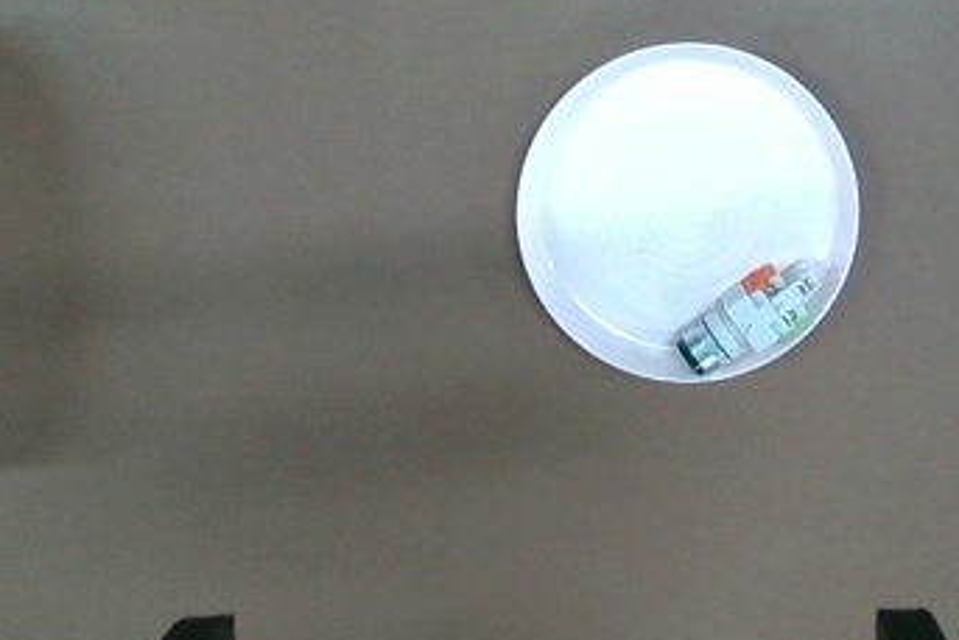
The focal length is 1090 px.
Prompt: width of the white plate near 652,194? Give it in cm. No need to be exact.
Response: 18 cm.

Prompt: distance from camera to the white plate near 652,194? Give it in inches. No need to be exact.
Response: 24 in.

